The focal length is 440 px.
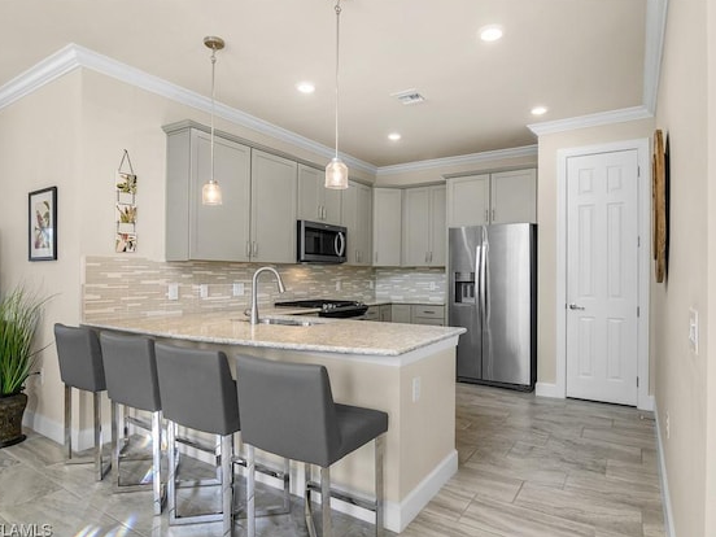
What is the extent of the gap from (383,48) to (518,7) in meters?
0.85

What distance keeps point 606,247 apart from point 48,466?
455cm

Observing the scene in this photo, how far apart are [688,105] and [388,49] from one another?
1895 millimetres

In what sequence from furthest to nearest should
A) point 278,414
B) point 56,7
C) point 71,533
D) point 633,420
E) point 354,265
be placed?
point 354,265 > point 633,420 > point 56,7 > point 71,533 > point 278,414

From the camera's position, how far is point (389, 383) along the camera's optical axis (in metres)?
2.09

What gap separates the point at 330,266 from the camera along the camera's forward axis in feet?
17.8

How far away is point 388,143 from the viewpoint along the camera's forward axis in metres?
4.92

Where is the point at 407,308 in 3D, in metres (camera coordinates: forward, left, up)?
(5.56, -0.64, -0.51)

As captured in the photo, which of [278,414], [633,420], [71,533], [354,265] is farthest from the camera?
[354,265]

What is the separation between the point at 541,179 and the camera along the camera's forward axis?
4.24m

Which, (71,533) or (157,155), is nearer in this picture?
(71,533)

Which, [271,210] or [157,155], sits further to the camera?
[271,210]

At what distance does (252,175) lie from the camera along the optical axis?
12.9 ft

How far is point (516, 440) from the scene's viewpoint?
3.10m

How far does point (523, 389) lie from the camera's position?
174 inches

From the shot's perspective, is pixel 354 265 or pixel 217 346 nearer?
pixel 217 346

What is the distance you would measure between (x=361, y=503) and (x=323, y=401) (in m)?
0.72

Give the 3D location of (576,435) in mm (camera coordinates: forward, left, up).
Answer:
(3189, -1635, -1245)

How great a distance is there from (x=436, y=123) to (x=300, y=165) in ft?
4.67

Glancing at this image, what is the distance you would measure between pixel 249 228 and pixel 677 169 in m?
3.16

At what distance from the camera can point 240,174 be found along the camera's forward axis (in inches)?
151

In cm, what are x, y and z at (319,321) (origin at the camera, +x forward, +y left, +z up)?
(321, 28, -38)

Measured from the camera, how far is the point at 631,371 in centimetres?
378
